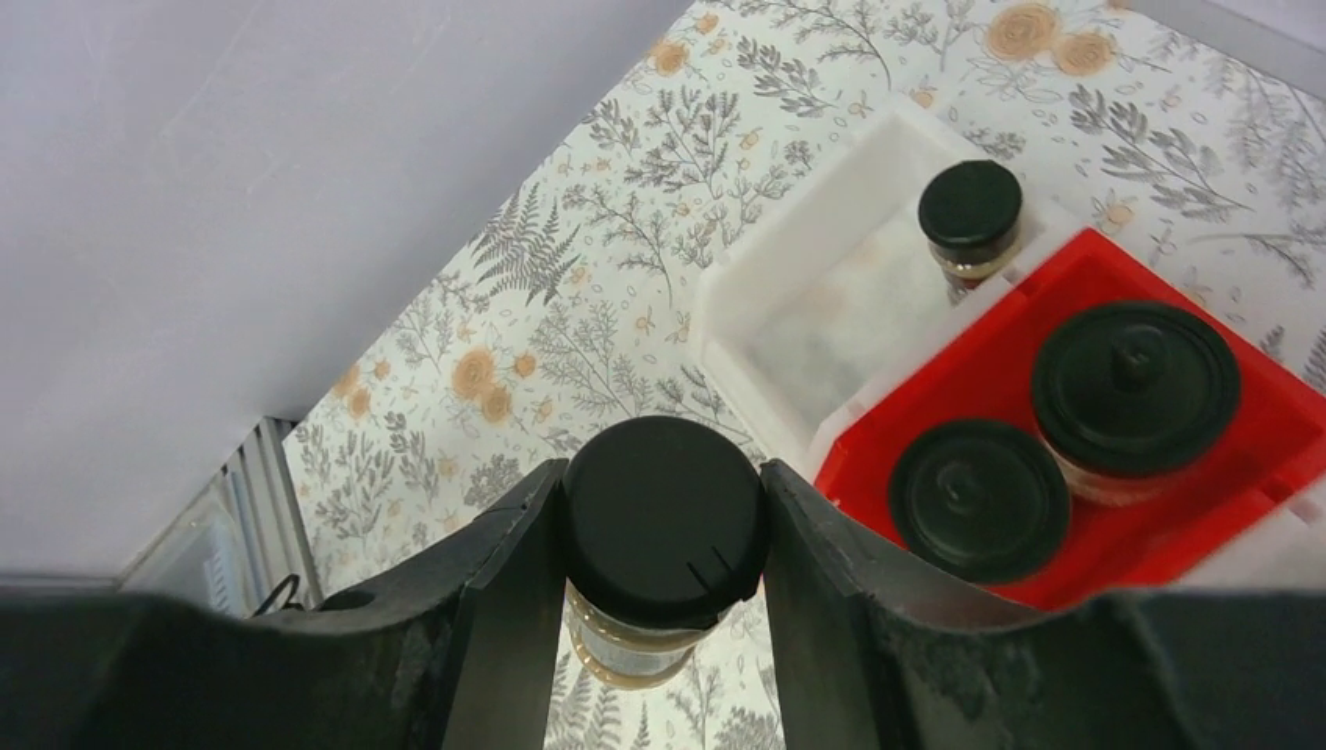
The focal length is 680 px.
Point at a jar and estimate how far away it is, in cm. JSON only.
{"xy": [1134, 374], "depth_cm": 21.9}
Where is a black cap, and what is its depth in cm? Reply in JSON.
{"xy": [978, 488], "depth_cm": 24.5}
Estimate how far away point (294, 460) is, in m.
0.65
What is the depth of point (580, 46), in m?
0.57
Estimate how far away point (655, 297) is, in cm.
48.5
